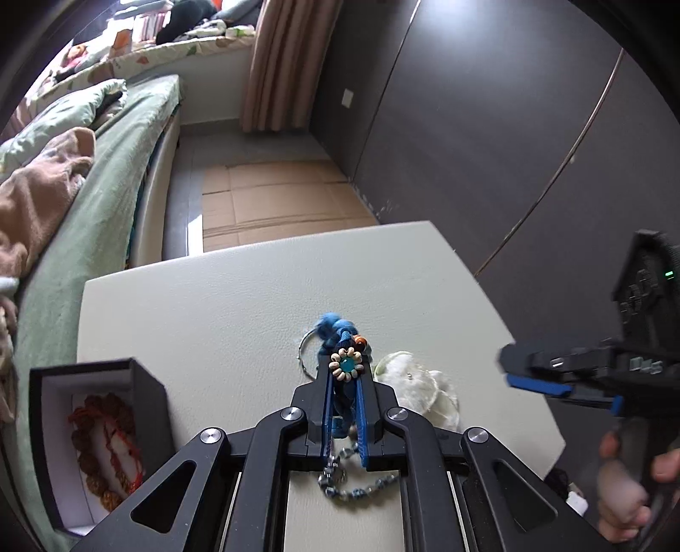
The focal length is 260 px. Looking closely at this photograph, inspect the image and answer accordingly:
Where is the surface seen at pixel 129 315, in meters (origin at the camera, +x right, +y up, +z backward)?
(-0.188, -0.017, -0.174)

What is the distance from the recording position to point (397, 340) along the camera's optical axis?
0.758 feet

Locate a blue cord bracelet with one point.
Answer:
(340, 340)

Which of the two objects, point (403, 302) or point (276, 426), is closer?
point (276, 426)

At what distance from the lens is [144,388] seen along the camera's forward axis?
0.12 m

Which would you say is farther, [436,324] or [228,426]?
[436,324]

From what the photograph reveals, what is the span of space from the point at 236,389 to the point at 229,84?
63.88 inches

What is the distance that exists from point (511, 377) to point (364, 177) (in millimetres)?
1102

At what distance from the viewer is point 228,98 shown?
109.8cm

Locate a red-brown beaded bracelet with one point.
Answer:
(106,450)

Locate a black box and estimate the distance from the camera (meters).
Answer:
(145,382), 0.119 meters

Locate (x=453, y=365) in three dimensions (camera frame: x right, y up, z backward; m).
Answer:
(0.106, -0.067, -0.228)

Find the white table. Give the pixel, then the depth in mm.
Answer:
(213,306), 205 mm

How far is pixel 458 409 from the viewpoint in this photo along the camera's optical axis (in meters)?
0.20

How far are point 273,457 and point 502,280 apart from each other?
701mm

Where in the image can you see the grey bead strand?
(357, 493)

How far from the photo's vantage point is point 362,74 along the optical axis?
86.1 cm

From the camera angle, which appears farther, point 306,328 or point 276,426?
point 306,328

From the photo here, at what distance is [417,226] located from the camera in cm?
33.4

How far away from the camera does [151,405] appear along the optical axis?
12.0 centimetres

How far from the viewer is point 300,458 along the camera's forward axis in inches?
2.53

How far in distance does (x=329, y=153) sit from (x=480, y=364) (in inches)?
54.86
